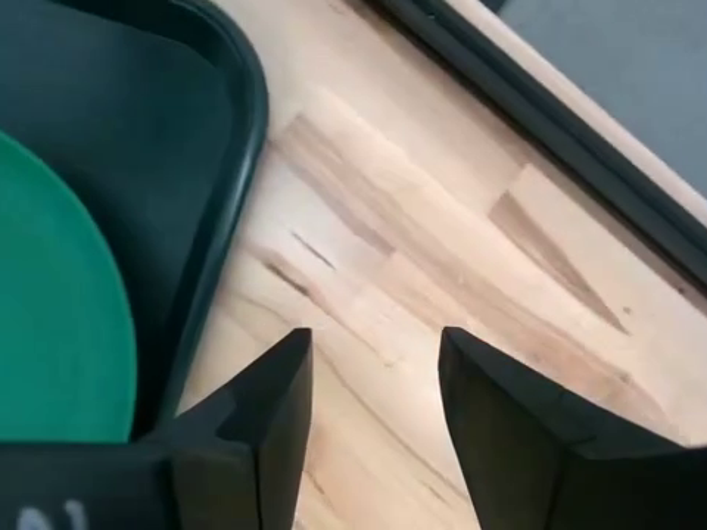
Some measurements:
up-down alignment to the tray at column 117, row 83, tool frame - Up 5.9 centimeters
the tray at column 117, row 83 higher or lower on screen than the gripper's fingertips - Higher
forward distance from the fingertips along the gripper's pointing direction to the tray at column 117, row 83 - 18.6 centimeters
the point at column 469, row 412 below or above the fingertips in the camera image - Below
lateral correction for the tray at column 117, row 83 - Left 13.1 centimeters
